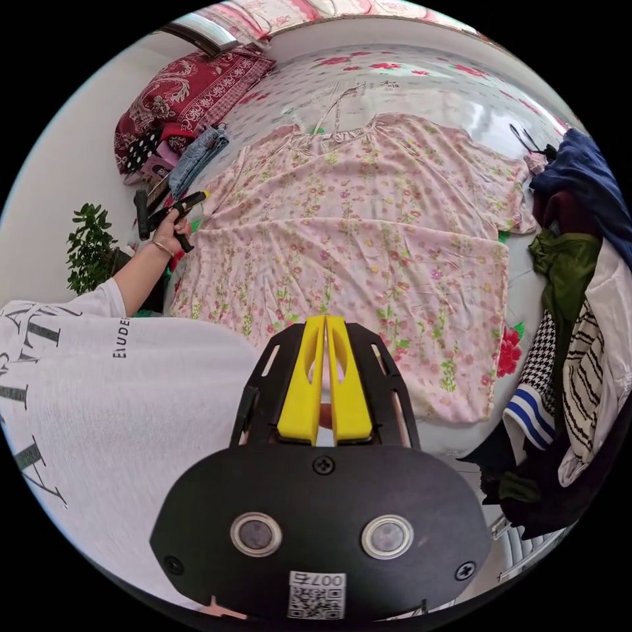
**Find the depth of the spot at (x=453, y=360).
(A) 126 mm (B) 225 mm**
B

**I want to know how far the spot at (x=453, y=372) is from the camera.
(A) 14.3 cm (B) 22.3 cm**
B

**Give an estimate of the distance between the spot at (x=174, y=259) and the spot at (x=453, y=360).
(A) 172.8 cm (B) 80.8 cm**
B

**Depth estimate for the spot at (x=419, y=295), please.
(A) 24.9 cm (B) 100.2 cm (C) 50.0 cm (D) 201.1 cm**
A

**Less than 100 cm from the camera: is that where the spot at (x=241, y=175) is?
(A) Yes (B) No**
A

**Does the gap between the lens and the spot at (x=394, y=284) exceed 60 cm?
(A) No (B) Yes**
A

